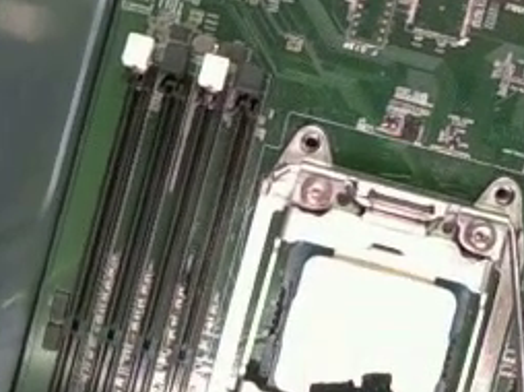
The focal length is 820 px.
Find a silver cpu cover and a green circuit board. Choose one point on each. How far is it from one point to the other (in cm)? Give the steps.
Silver cpu cover: at (368, 277), depth: about 22.0 cm
Green circuit board: at (446, 81), depth: about 22.9 cm
Gap in the image plane: about 5.7 cm
Depth gap = 22.9 - 22.0 = 0.9 cm
Total distance = sqrt(gap in the image plane^2 + depth gap^2) = sqrt(5.7^2 + 0.9^2) = 5.8 cm
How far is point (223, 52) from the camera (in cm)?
22.9
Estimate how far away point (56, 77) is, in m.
0.204
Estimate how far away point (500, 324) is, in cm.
22.5
